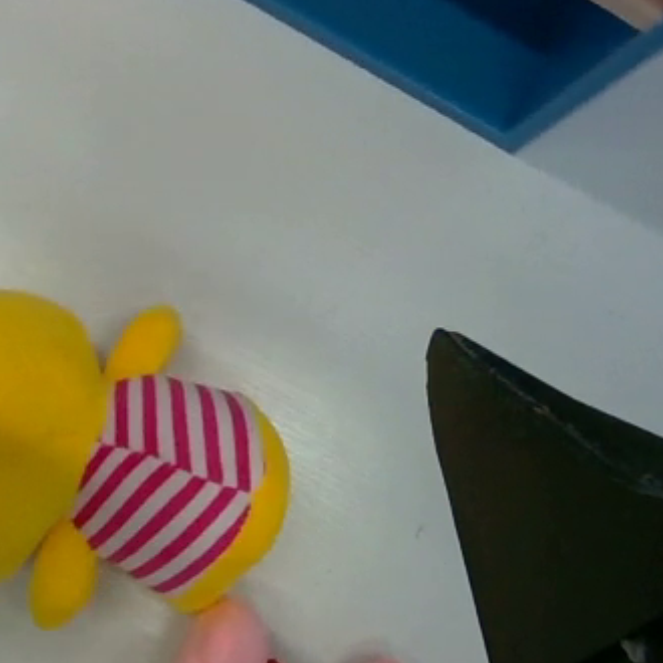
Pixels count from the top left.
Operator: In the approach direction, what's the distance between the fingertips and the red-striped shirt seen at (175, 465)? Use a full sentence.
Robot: Along the tool axis, the red-striped shirt sits beyond the tool tip by 2.0 in.
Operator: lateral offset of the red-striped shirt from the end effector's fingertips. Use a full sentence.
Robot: The left/right displacement of the red-striped shirt relative to the tool tip is 0.5 in to the left.
